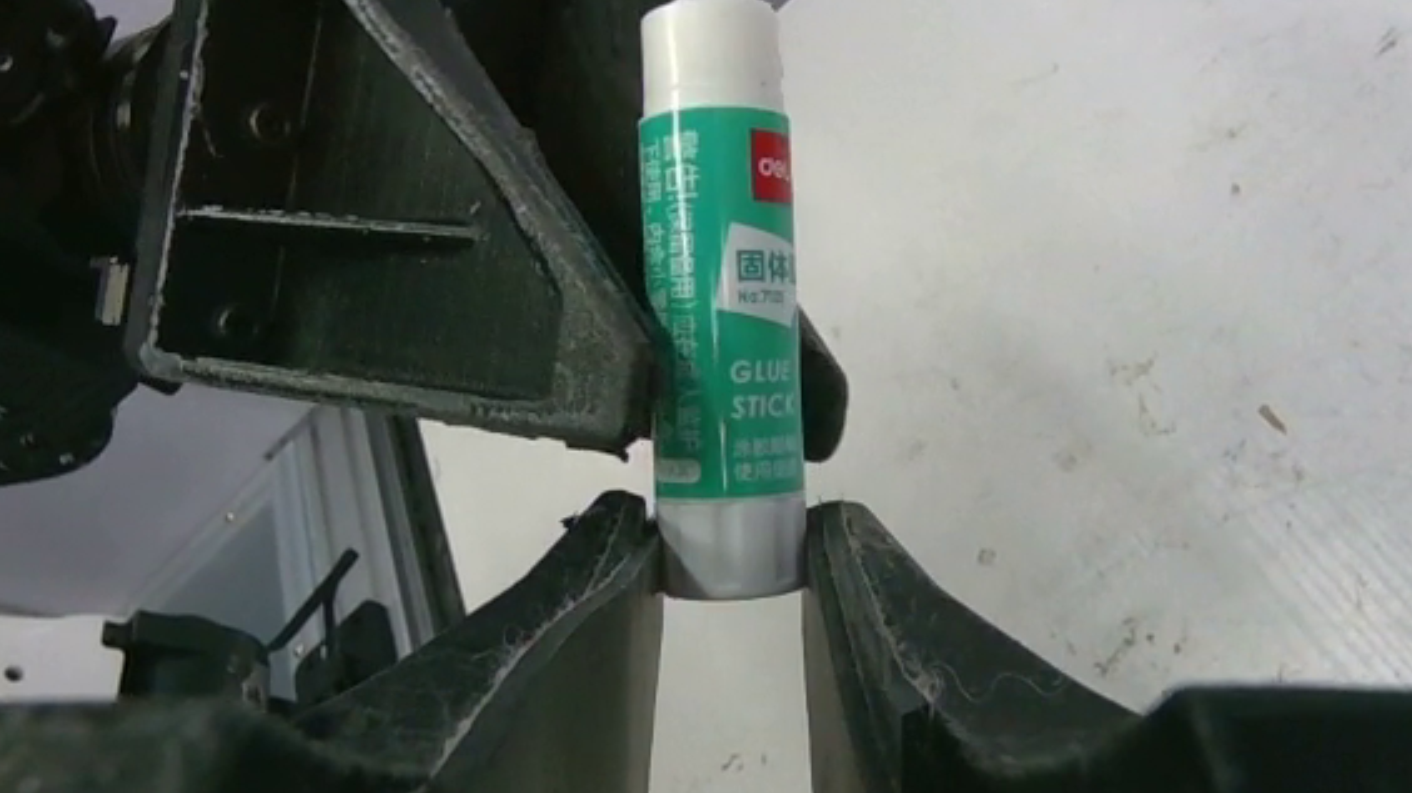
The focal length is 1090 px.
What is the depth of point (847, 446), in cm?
46.7
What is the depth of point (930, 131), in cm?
52.2
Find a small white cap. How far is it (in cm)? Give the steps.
Pixel: (712, 53)
Endpoints: (644, 53), (777, 48)
Size in pixels = sqrt((777 - 644)^2 + (53 - 48)^2) = 133 px
True size ≈ 1.7 cm
Depth = focal length * true size / size in pixels = 1090 * 1.7 / 133 = 13.9 cm
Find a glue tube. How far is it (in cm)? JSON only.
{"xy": [719, 243], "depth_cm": 13.3}
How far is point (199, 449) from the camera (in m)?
0.726
